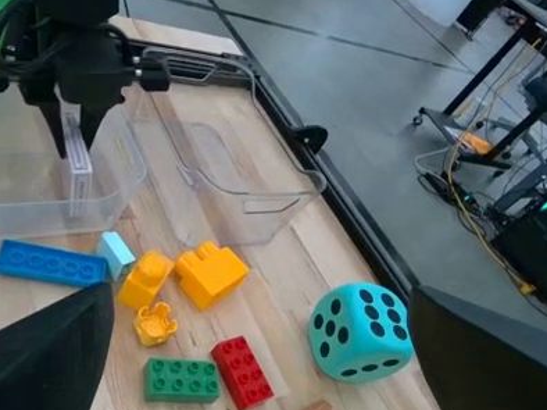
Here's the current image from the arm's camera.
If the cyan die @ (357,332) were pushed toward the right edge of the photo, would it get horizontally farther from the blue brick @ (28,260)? yes
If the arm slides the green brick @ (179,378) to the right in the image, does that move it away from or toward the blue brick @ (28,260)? away from
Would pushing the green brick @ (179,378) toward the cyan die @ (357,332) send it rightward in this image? yes
